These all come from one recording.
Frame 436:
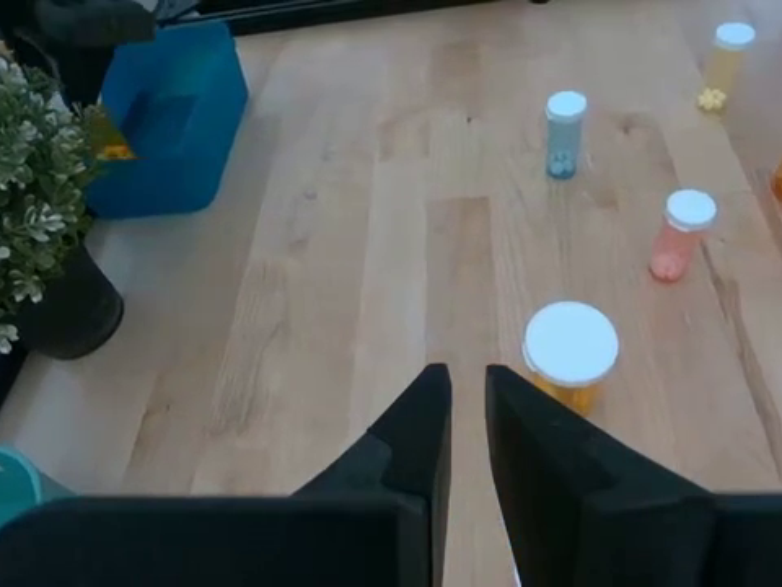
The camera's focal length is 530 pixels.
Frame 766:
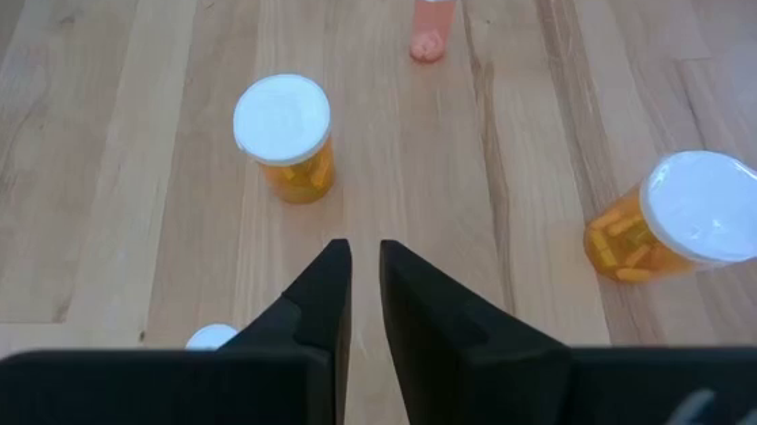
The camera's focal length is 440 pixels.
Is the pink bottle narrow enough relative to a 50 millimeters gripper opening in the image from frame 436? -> yes
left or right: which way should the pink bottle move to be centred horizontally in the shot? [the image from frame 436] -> left
